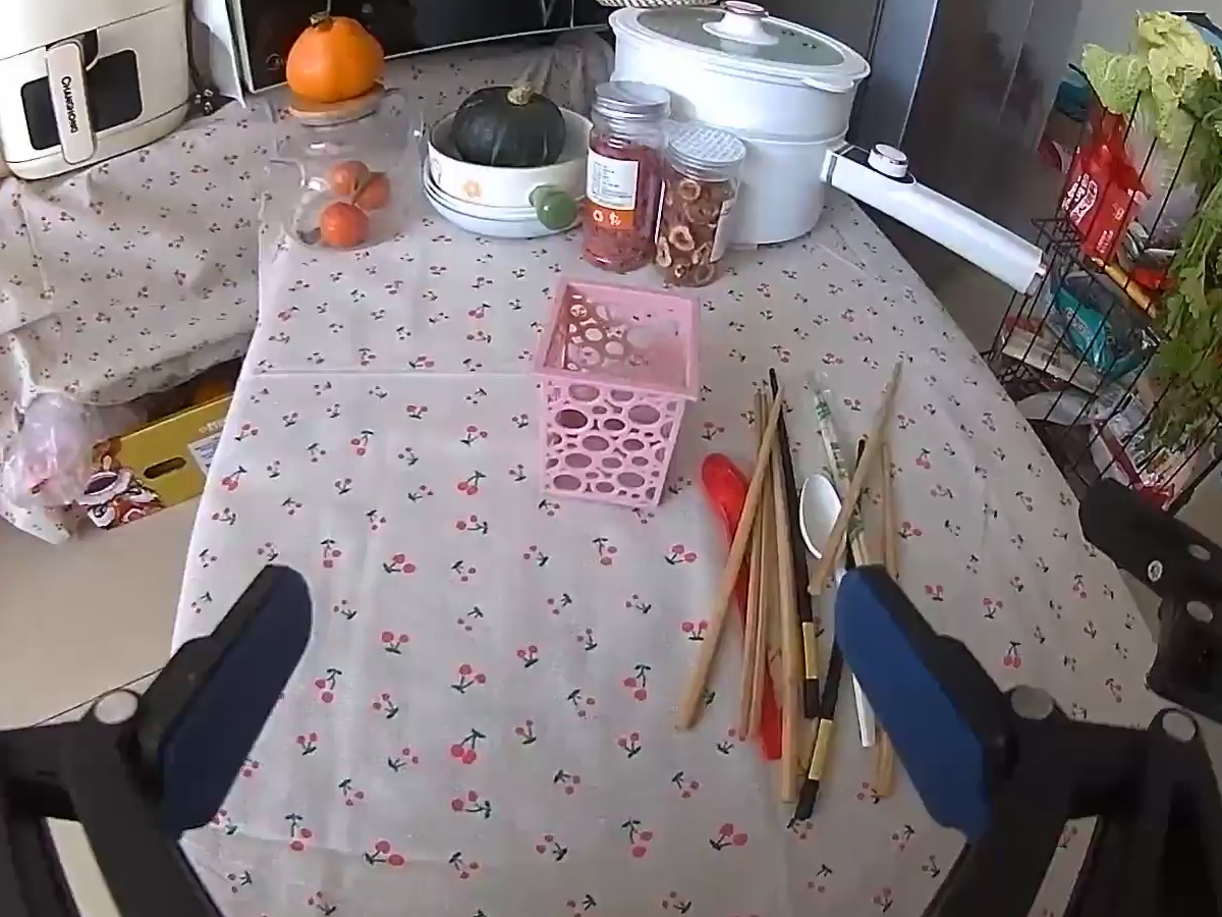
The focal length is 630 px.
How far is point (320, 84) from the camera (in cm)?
42.1
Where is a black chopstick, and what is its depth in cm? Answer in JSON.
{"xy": [787, 468], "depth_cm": 37.0}
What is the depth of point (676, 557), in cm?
32.8
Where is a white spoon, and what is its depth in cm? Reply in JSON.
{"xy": [821, 505], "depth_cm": 34.4}
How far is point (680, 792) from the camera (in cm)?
23.7
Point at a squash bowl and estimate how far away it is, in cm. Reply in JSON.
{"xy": [464, 183], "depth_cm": 48.4}
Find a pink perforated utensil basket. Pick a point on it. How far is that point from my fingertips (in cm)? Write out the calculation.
Where the fingertips would meet: pixel (568, 557), depth ≈ 13.1 cm
Pink perforated utensil basket: pixel (628, 431), depth ≈ 30.5 cm
Ahead = object depth − fingertip depth = 30.5 − 13.1 = 17.4 cm
Right of the fingertips ≈ 2.9 cm
Down from the fingertips ≈ -1.7 cm
Total distance = √(ahead² + right² + down²) = √(17.4² + 2.9² + (-1.7)²) = 17.7 cm
